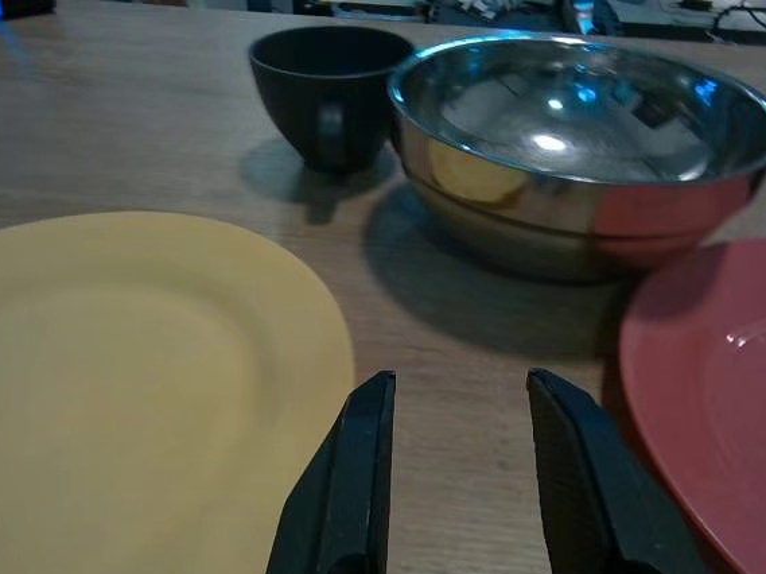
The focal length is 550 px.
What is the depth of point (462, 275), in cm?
24.6
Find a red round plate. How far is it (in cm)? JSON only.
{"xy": [726, 340], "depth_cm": 21.2}
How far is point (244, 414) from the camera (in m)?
0.181
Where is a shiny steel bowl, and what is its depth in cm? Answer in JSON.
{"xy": [579, 161], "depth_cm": 29.2}
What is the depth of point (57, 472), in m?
0.164
